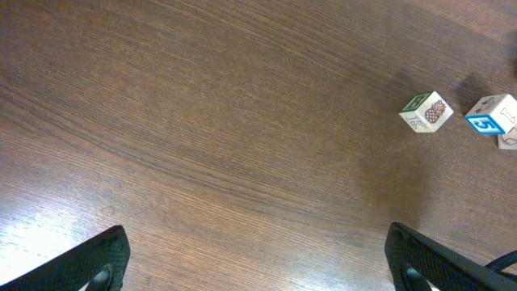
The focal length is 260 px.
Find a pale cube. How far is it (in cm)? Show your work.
Location: (490, 116)
Edges: (491, 96), (491, 134)
Span in pixels = 134 - 96 = 38 px
True span ~ 4.1 cm
Distance from the camera = focal length * true span / span in pixels = 260 * 4.1 / 38 = 28.1 cm
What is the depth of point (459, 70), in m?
0.297
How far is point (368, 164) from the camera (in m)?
0.291
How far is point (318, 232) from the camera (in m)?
0.288
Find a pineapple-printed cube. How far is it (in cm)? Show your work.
Location: (426, 113)
Edges: (413, 99), (440, 125)
Span in pixels = sqrt((440 - 413)**2 + (125 - 99)**2) = 37 px
True span ~ 3.9 cm
Distance from the camera = focal length * true span / span in pixels = 260 * 3.9 / 37 = 27.4 cm
